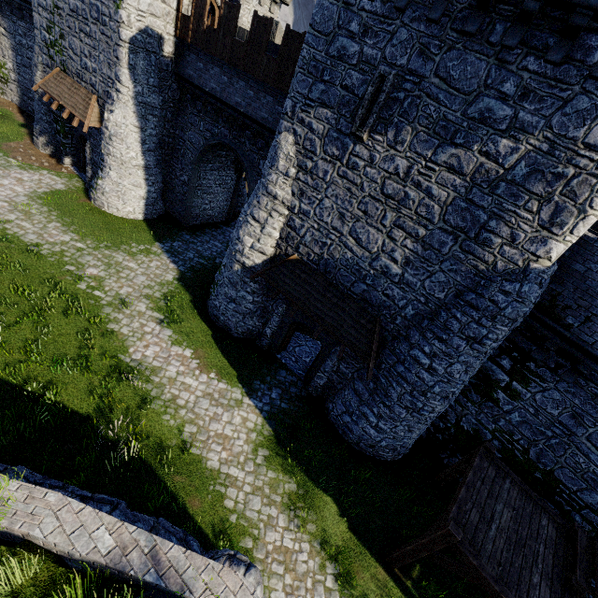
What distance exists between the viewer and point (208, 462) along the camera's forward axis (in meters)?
10.0

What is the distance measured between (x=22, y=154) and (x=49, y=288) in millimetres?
14097

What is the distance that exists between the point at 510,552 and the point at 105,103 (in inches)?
1004

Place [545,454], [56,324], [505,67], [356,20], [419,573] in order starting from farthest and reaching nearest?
[56,324]
[545,454]
[419,573]
[356,20]
[505,67]

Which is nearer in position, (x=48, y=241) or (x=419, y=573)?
(x=419, y=573)

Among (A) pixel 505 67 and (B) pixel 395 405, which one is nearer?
(A) pixel 505 67

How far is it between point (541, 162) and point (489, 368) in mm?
7203

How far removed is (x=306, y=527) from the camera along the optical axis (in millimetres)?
9547

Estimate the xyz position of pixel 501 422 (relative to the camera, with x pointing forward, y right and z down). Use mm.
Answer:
(11273, 7627, 4668)

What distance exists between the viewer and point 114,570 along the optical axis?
4.21 m

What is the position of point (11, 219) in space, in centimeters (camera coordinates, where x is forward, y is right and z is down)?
(1527, -1467, -408)

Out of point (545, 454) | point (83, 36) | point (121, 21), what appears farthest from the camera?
point (83, 36)

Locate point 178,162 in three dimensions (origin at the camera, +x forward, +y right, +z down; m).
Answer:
(19.44, -7.81, -8.90)

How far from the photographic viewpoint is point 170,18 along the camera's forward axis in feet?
49.5

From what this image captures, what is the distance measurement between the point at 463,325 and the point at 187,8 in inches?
791

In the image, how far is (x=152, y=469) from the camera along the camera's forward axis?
9094 millimetres

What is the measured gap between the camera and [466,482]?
9023 mm

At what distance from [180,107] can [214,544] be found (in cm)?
2112

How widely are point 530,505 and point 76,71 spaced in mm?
29045

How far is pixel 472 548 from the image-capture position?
7.62 meters

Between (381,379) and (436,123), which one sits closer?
(436,123)

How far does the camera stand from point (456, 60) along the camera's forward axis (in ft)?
25.1

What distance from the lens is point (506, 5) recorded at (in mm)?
6859
